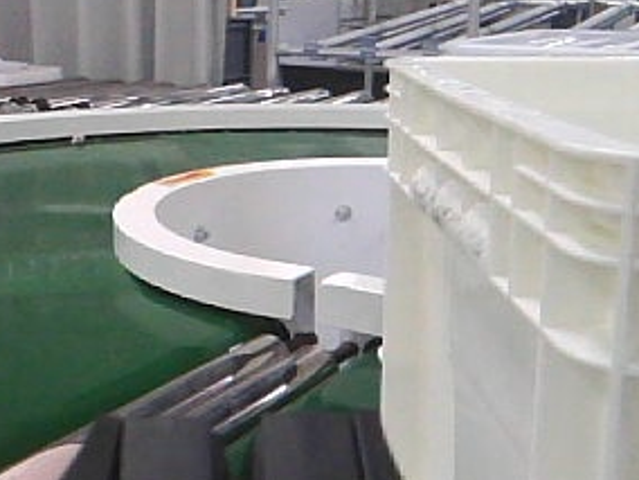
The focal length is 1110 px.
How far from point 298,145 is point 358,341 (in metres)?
1.02

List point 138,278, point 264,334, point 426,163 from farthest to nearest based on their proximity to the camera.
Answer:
point 138,278, point 264,334, point 426,163

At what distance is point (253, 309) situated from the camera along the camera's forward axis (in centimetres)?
85.6

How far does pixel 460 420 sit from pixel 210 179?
911 mm

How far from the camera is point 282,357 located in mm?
775

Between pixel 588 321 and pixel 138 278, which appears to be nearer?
pixel 588 321

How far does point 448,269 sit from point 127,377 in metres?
0.35

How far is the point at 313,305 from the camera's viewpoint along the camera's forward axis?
83.6 centimetres

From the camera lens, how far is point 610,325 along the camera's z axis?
267 millimetres

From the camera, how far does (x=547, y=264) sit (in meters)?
0.29

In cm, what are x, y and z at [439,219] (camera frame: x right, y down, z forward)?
(4.4, -0.8, 41.7)

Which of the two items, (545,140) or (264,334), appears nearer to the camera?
(545,140)

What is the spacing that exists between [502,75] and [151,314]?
17.29 inches

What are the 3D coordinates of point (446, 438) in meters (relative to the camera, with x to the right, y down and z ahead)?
(0.053, 0.083, 0.476)

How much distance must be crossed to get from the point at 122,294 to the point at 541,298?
0.66 metres

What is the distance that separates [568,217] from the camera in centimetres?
27.9

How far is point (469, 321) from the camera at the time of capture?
42.1cm

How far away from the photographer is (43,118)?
1.80 m

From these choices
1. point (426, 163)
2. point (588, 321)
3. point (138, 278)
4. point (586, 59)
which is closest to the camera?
point (588, 321)

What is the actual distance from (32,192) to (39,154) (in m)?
0.31

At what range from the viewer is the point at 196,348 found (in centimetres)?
79.7

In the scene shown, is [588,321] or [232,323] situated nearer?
[588,321]

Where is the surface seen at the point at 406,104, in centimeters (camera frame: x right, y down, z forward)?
(3.6, -5.7, 47.1)
